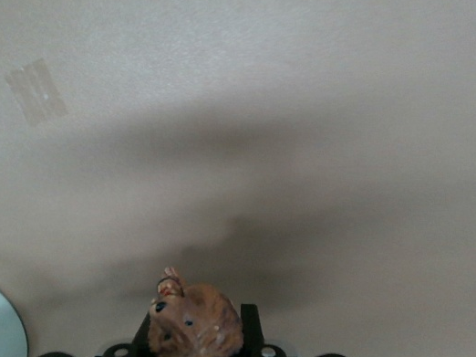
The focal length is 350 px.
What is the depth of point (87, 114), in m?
0.188
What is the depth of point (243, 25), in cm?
17.8
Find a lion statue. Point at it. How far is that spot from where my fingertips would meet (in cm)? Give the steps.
Where the fingertips would meet: pixel (203, 324), depth ≈ 16.4 cm
Lion statue: pixel (194, 332), depth ≈ 12.2 cm
Forward = object depth - fingertip depth = 12.2 - 16.4 = -4.2 cm
Right of the fingertips ≈ 0.0 cm
Down from the fingertips ≈ -1.3 cm
Distance = sqrt(forward^2 + right^2 + down^2) = sqrt((-4.2)^2 + 0.0^2 + (-1.3)^2) = 4.4 cm
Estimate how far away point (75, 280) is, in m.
0.214
